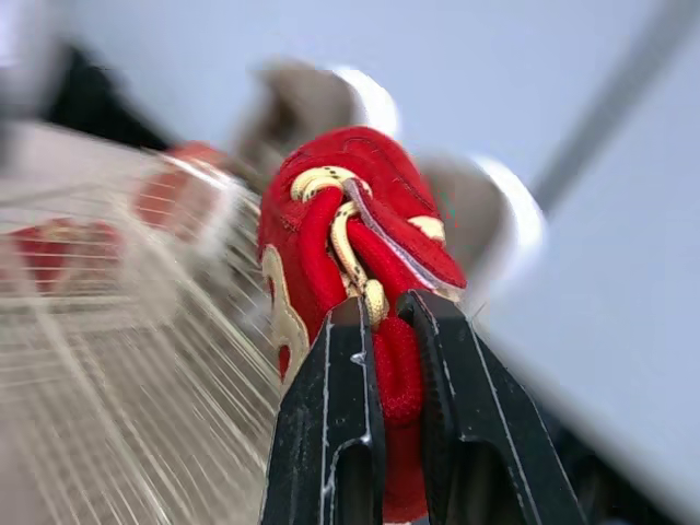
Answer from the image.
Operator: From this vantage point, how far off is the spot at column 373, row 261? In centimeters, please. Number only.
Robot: 11
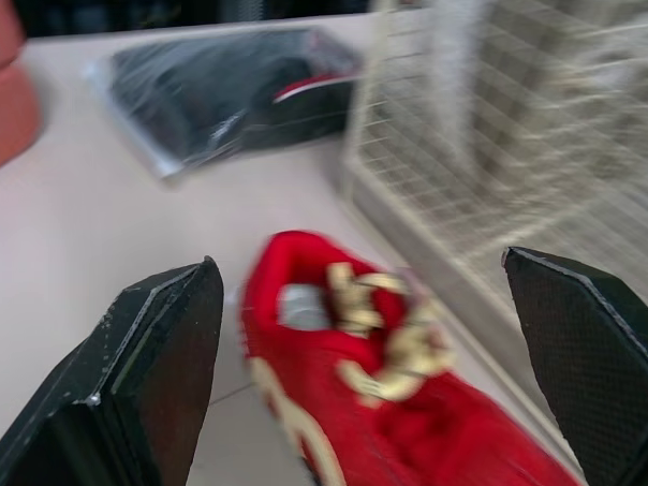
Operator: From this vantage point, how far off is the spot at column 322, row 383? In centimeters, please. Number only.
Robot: 14
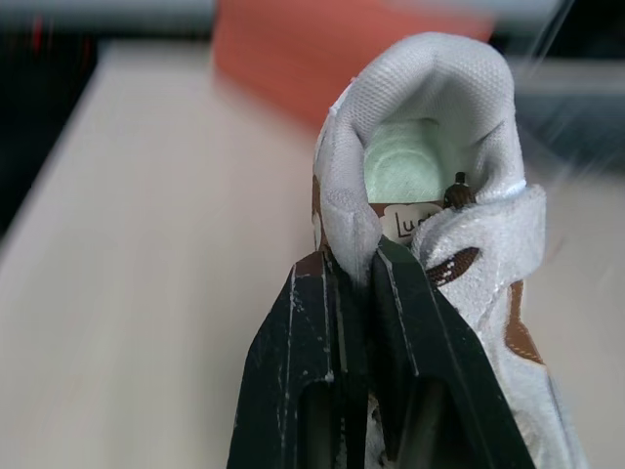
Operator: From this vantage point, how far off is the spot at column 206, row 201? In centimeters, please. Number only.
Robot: 29
